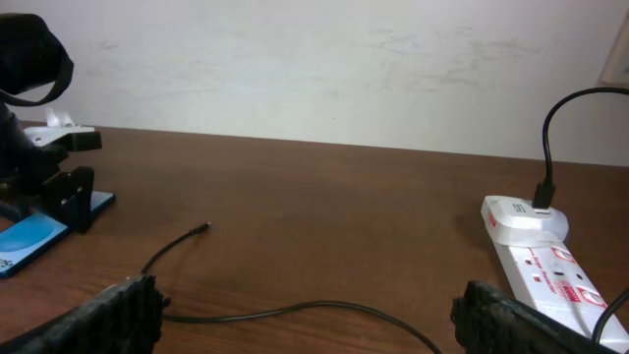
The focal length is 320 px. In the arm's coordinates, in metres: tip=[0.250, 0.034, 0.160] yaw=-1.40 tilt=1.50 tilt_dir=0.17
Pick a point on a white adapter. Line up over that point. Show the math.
White adapter: pixel (551, 284)
Going straight down, the gripper lands: below the picture
Error right in the picture ≈ 0.213 m
Error up in the picture ≈ 0.137 m
Picture right, in the arm's axes = (cos(yaw), sin(yaw)) = (cos(-1.40), sin(-1.40)) = (0.170, -0.985)
Picture up, in the arm's axes = (-sin(yaw), cos(yaw)) = (0.985, 0.170)
Move = error right · picture right + error up · picture up = 0.213 · (0.170, -0.985) + 0.137 · (0.985, 0.170) = (0.171, -0.187) m
Goal = tip + move = (0.250, 0.034) + (0.171, -0.187) = (0.421, -0.153) m
Length of the move = √(0.171² + (-0.187)²) = 0.253 m
Lined up already (within 0.02 m)? 0.253 ≥ 0.02, so no
